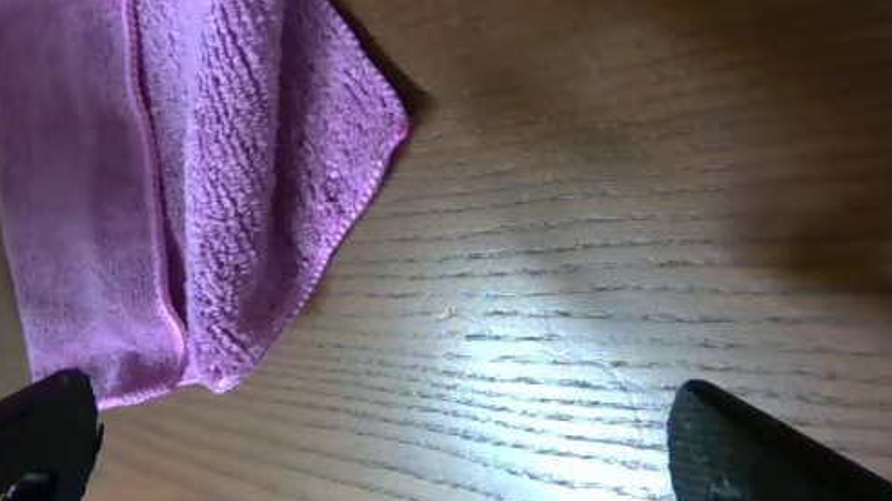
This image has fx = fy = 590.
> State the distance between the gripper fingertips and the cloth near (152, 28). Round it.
That's about 15 centimeters.
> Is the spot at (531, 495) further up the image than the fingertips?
No.
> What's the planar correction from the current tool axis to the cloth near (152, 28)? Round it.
Go 7 centimeters to the left and 4 centimeters up.
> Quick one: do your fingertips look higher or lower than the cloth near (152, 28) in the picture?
The fingertips are lower in the picture.
